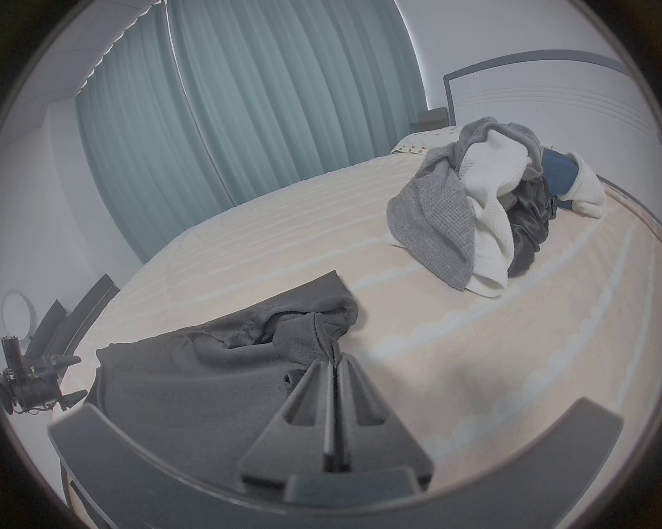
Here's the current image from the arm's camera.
Range to the spot at pixel column 303, row 272? Give it in cm. Return JSON. -> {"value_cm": 23.7}
The spot at pixel column 444, row 387 is how far from the camera? Give it in cm. Return JSON. -> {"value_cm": 9.1}
When you look at this picture and think about how far things are from the camera, which would you say is nearer, the spot at pixel column 282, row 239 or the spot at pixel column 397, row 119? Return JSON. -> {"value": "spot at pixel column 282, row 239"}
What depth would a depth sensor at the camera report for the spot at pixel column 372, row 278? Give it in cm. Return JSON. -> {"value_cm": 19.2}
is the spot at pixel column 428, row 357 more distant from the lens than the spot at pixel column 231, row 252
Return JSON. -> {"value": false}
